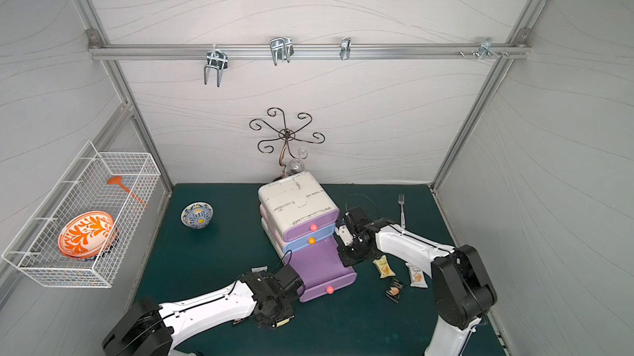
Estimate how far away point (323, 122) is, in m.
1.006
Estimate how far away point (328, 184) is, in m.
1.256
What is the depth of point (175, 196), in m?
1.223
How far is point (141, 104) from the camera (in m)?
0.961
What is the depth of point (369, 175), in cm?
122.3
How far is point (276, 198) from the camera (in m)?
0.886
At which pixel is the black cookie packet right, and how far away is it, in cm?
(393, 292), 91.0 cm
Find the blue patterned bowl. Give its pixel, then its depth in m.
(196, 215), 1.103 m
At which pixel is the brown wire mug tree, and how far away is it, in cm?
(289, 137), 94.3 cm
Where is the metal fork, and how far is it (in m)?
(401, 198), 1.197 m
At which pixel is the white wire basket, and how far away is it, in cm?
(93, 212), 64.3 cm
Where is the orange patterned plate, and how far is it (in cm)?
(89, 233), 65.2 cm
